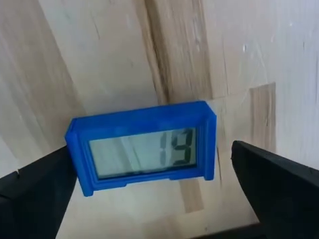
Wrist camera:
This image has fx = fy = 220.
[request] Quick one: lateral offset from the jaws to the blue desk clock at (141, 157)? In cm, please.
[reply] left: 1.0
